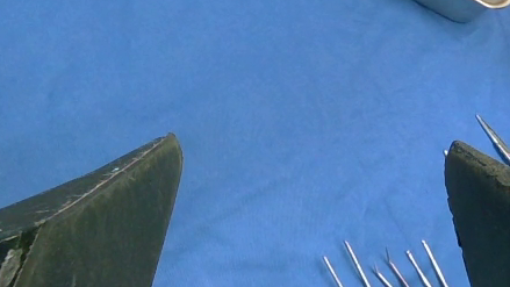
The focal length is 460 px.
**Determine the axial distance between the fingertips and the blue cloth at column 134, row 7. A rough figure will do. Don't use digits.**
Seventeen centimetres

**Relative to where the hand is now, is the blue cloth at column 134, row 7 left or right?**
Left

